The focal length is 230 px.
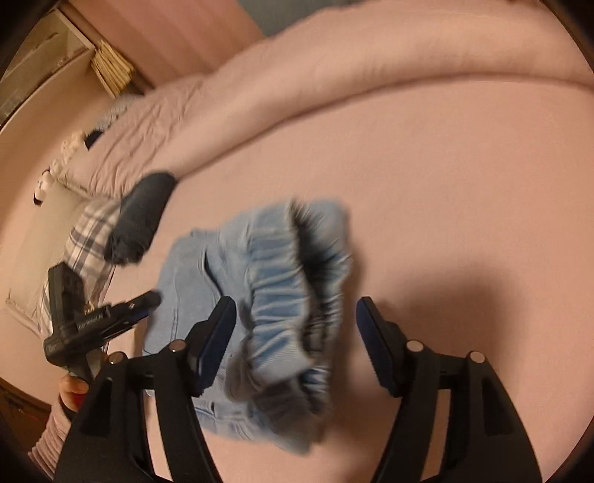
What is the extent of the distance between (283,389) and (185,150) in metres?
0.460

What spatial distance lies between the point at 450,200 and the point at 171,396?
19.4cm

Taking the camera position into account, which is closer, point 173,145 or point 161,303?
point 161,303

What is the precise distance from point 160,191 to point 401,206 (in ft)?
1.623

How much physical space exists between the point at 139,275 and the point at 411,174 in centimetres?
47.6

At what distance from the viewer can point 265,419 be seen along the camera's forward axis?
0.321ft

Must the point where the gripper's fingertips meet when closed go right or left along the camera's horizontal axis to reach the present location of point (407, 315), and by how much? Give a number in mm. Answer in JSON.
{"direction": "right", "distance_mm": 68}

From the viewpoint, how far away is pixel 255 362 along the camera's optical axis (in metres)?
0.109

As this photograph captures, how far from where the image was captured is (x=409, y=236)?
0.150 m

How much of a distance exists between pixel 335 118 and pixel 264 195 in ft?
0.460

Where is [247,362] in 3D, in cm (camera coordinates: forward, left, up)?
(11.0, 2.7, -6.5)

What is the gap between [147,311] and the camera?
213 millimetres

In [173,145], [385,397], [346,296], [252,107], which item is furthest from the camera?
[173,145]

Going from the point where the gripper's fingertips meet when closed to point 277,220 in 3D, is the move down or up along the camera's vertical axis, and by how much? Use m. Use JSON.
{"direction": "up", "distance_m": 0.050}

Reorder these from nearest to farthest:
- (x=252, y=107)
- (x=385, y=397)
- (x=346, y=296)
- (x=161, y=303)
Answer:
(x=385, y=397), (x=346, y=296), (x=161, y=303), (x=252, y=107)

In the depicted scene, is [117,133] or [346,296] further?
[117,133]

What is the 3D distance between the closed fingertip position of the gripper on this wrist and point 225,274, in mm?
64

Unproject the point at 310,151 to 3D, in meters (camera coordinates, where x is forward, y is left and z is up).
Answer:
(0.259, -0.016, 0.110)

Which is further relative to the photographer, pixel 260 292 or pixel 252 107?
pixel 252 107

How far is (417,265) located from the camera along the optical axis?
0.451 feet

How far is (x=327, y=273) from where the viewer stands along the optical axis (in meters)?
0.142

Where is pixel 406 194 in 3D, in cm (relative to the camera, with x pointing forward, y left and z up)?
(16.6, -8.8, 3.8)

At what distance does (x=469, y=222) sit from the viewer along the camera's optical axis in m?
0.127

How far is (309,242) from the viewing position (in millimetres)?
144

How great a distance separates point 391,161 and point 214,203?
252mm

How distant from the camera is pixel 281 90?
0.895 ft

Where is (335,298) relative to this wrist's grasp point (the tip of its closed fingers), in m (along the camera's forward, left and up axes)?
(0.005, -0.022, 0.003)
